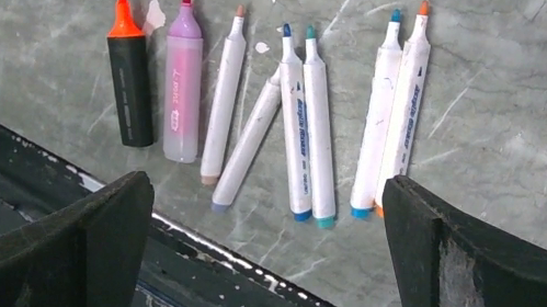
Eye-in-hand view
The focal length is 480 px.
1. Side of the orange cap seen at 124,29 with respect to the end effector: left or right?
Left.
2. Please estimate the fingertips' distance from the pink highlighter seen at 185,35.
Around 16.1 centimetres.
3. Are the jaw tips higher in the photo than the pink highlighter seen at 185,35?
No.
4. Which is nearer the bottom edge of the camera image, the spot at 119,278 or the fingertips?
The spot at 119,278.
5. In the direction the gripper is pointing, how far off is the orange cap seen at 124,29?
Around 15.8 centimetres.
